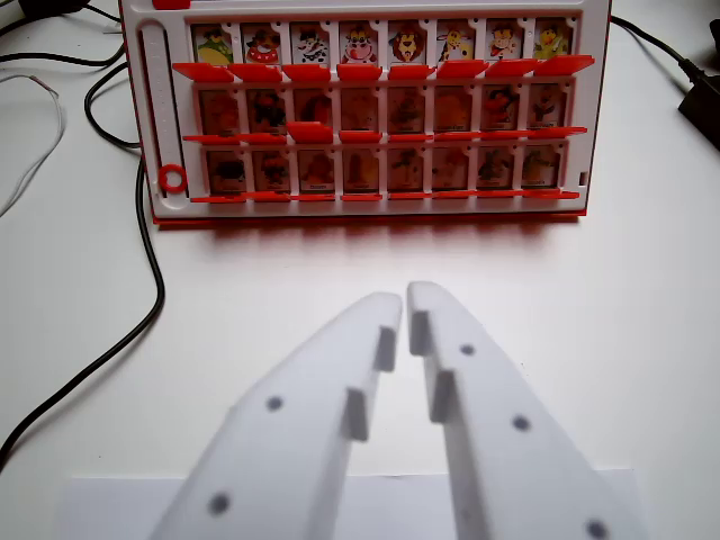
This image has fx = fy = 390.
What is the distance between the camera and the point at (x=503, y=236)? Somewhere near 28.0 cm.
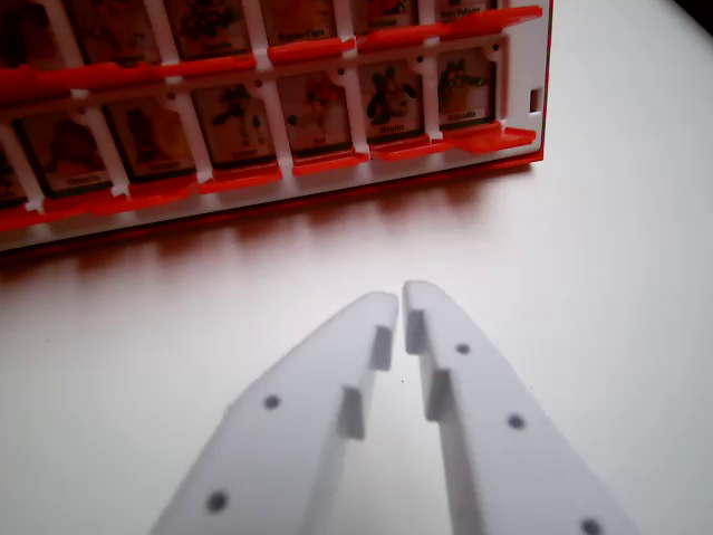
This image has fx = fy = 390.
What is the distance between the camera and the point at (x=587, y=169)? Somewhere near 18.0 cm.
